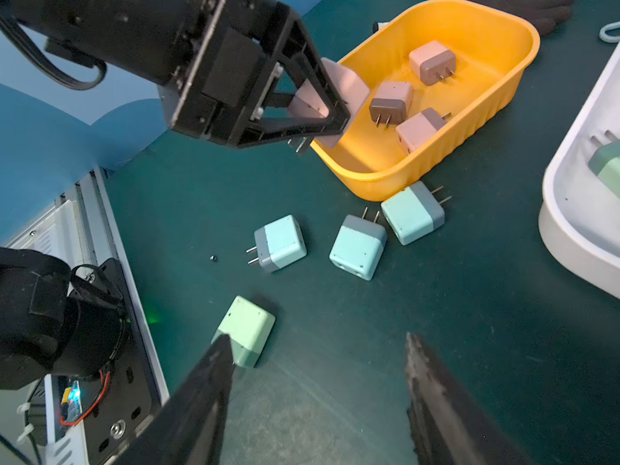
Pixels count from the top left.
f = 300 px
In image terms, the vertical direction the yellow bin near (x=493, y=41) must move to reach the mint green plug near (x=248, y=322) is down.
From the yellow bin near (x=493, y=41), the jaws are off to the left as seen in the photo.
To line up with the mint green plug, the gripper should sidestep left.
